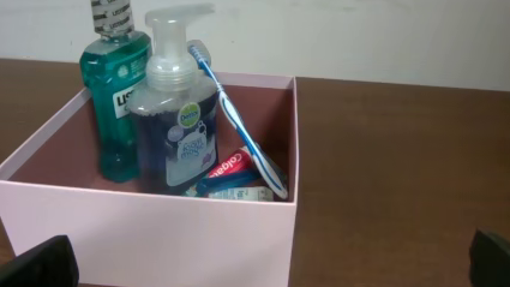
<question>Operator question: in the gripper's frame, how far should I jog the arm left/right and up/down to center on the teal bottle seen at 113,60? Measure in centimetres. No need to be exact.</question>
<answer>In the tool frame, pointing the fingers straight at the teal bottle seen at 113,60 calls for a shift of 12 centimetres left and 2 centimetres down.</answer>
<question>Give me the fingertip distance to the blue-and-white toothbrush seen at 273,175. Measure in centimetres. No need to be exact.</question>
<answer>The blue-and-white toothbrush seen at 273,175 sits 25 centimetres from the gripper's fingertips.</answer>
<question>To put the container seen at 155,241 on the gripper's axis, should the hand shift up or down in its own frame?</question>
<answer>In gripper coordinates, the vertical direction toward the container seen at 155,241 is down.</answer>
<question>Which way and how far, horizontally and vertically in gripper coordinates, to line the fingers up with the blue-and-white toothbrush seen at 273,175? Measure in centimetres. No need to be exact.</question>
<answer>The sideways and vertical offset from the gripper's axis to the blue-and-white toothbrush seen at 273,175 is 1 centimetre to the right and 12 centimetres down.</answer>
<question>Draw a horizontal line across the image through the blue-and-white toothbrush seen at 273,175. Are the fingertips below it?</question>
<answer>Yes.</answer>
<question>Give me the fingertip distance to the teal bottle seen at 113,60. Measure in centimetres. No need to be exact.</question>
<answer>The teal bottle seen at 113,60 sits 27 centimetres from the gripper's fingertips.</answer>
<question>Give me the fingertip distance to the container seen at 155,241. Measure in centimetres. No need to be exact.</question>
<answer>The container seen at 155,241 sits 18 centimetres from the gripper's fingertips.</answer>
